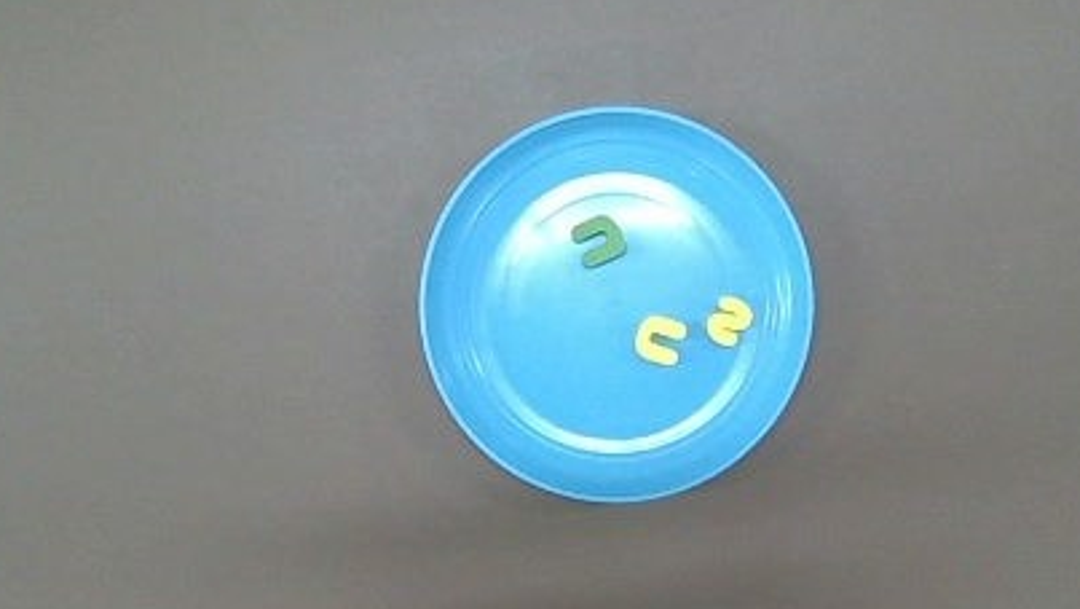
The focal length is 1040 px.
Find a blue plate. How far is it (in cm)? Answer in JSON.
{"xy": [620, 274], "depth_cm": 53.4}
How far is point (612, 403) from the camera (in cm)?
54.3
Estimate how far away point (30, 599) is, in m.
0.571
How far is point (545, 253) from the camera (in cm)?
53.2
